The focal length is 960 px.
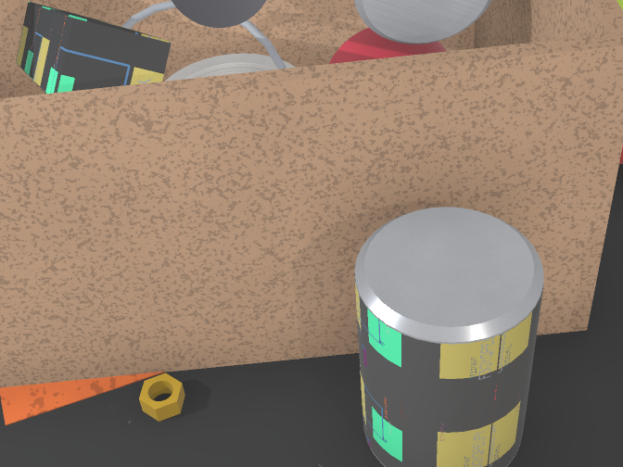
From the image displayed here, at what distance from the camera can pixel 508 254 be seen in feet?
1.250

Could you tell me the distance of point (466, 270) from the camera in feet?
1.235

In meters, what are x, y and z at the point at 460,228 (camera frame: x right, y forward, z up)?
(0.061, 0.393, 0.002)

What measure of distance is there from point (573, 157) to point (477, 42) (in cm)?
25.7

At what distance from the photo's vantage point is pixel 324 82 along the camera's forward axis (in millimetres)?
375

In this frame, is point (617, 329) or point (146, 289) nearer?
point (146, 289)

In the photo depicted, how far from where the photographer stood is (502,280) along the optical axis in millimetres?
371

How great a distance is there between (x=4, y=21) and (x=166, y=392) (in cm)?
29.3

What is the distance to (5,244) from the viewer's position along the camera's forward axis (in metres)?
0.421

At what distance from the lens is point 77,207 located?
0.410 metres

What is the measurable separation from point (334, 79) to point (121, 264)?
0.135 metres

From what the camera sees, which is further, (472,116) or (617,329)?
(617,329)

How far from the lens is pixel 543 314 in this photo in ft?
1.576

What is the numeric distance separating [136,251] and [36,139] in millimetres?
73

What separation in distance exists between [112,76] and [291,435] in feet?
0.614

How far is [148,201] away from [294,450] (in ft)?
0.451

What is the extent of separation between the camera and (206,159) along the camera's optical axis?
15.63 inches

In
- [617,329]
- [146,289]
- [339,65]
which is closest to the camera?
[339,65]

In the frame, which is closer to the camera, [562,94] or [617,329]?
[562,94]

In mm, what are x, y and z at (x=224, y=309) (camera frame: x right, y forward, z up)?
(-42, 461, -36)

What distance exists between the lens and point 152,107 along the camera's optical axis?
37.7cm

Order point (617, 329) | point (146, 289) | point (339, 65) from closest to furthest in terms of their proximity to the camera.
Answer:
point (339, 65) < point (146, 289) < point (617, 329)

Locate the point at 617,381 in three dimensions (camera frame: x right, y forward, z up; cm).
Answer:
(14.8, 46.7, -7.1)
